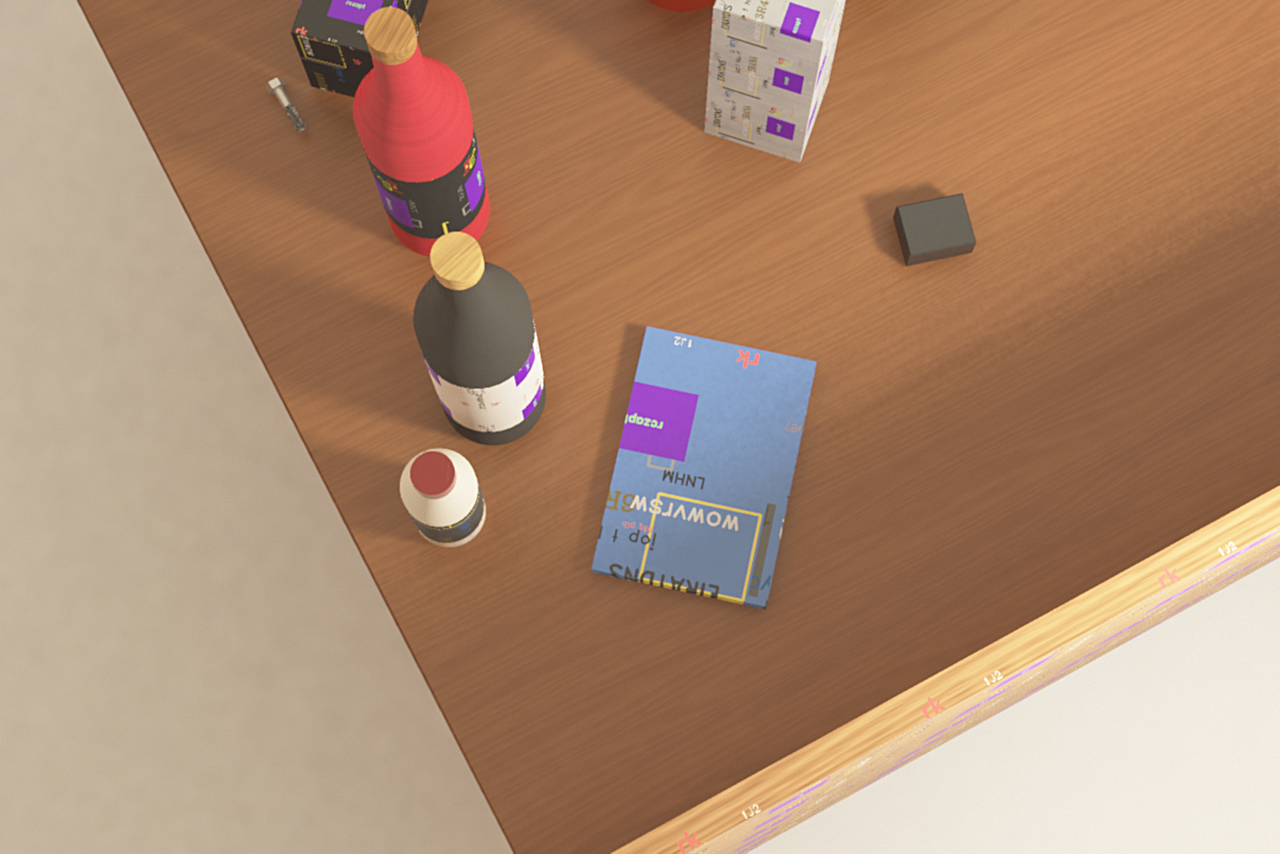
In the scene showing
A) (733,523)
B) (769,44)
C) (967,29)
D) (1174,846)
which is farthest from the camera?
(1174,846)

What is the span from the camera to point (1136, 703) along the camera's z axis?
202.9 centimetres

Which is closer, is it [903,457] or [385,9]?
[385,9]

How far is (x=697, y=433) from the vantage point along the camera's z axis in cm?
143.9

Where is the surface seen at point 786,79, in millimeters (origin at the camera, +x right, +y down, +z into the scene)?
(101, -239, 1376)

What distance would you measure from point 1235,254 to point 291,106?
71.4cm

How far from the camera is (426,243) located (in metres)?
1.458

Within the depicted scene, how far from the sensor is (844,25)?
5.030 feet

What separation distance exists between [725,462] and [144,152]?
3.328ft

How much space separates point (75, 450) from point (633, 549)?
2.956 feet

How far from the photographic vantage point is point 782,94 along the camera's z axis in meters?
1.401

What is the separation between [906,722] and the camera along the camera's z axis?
1137 millimetres

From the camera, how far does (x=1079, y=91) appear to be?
1519 mm

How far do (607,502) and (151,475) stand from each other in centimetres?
82.4

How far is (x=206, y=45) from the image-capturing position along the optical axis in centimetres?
153.0

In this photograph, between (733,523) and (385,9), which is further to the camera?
(733,523)

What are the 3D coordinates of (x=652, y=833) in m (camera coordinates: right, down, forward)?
(0.007, 0.228, 1.122)
